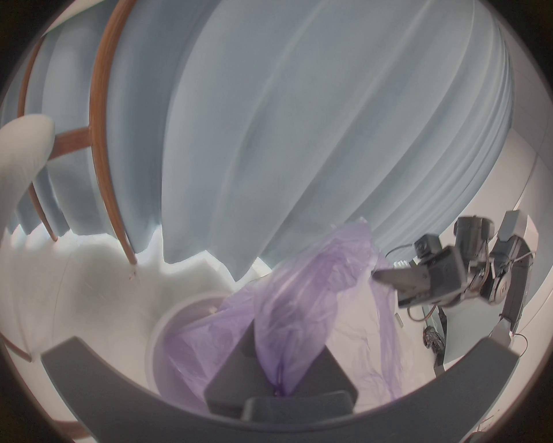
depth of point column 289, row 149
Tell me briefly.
Point column 289, row 149 sits 248 mm from the camera.
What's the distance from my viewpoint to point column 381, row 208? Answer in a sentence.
The distance from the camera to point column 381, row 208 comes out to 442 mm.
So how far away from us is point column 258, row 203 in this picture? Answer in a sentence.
The camera sees point column 258, row 203 at a depth of 320 mm.
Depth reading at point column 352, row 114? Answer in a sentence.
The camera is separated from point column 352, row 114 by 182 mm.
